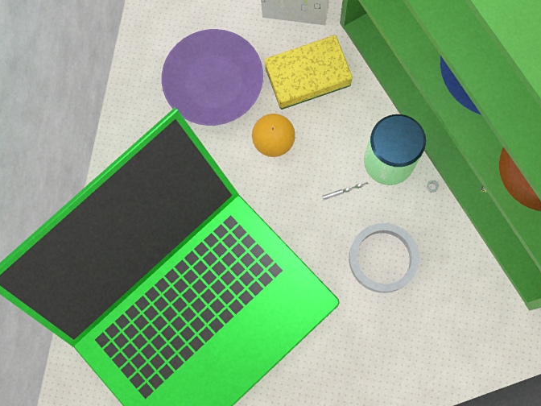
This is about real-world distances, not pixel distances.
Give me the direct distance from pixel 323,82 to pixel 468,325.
0.404m
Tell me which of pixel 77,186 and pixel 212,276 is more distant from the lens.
pixel 77,186
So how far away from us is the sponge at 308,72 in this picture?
1.148m
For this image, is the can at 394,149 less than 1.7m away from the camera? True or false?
true
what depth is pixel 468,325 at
1.096m
